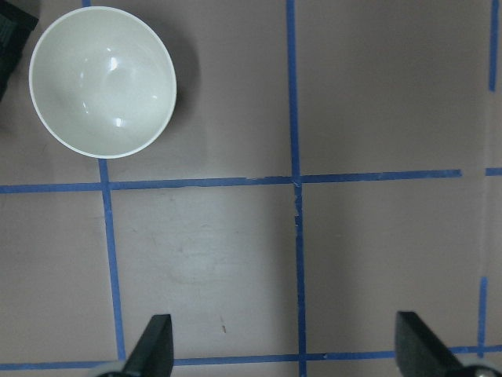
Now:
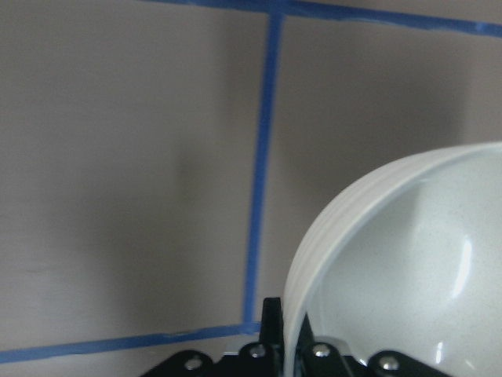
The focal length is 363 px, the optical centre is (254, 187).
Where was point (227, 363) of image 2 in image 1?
on the gripper
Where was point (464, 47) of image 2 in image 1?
out of view
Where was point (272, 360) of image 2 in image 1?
on the gripper
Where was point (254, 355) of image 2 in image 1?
on the gripper
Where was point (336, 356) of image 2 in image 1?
on the gripper
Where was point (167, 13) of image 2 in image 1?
out of view
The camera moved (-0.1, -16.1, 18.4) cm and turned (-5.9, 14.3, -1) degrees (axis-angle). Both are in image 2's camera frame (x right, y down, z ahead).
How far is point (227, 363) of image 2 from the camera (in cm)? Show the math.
In image 1: it moves with the camera, so can't triangulate
Estimated depth ≈ 11.5 cm
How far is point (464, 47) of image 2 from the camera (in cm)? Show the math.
In image 1: out of view, so can't triangulate
Estimated depth ≈ 27.3 cm
